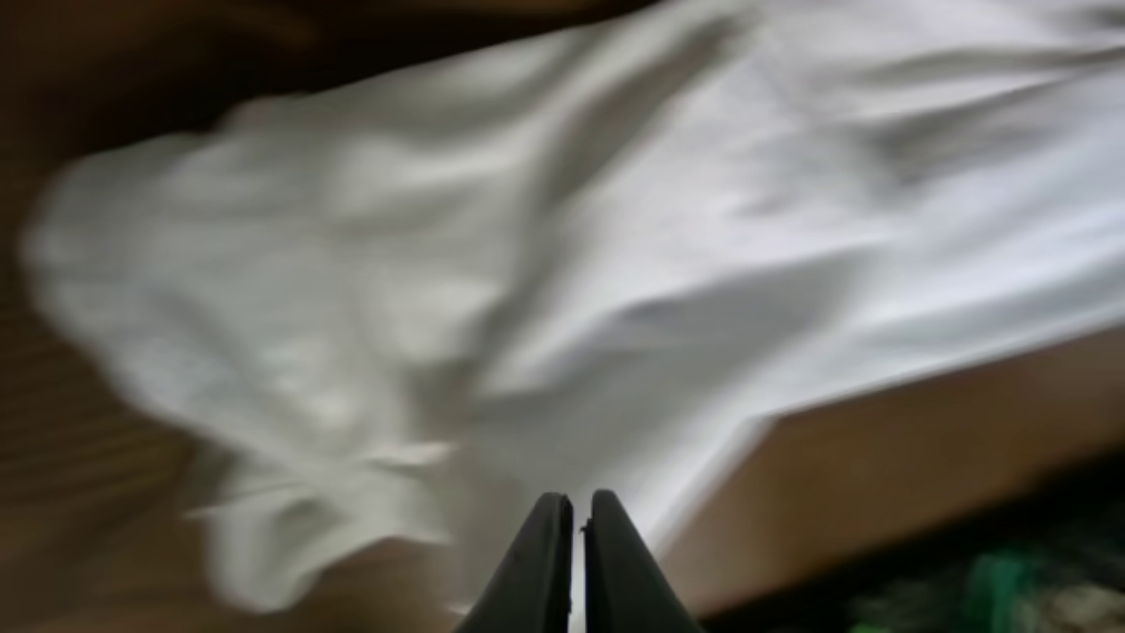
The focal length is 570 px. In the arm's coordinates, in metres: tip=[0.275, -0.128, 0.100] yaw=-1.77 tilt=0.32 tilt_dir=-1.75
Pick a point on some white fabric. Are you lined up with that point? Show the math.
White fabric: pixel (482, 287)
Going straight down, the gripper lands at: (462, 286)
Gap right in the picture ≈ 0.006 m
Gap up in the picture ≈ -0.001 m
Picture right, in the arm's axes = (cos(yaw), sin(yaw)) = (cos(-1.77), sin(-1.77)) = (-0.198, -0.980)
Picture up, in the arm's axes = (-sin(yaw), cos(yaw)) = (0.980, -0.198)
Move = gap right × picture right + gap up × picture up = 0.006 × (-0.198, -0.980) + (-0.001) × (0.980, -0.198) = (-0.002, -0.006) m
New position = tip + move = (0.275, -0.128) + (-0.002, -0.006) = (0.273, -0.134) m
Length of the move = √((-0.002)² + (-0.006)²) = 0.006 m
Lined up (within 0.02 m)? 0.006 < 0.02, so yes
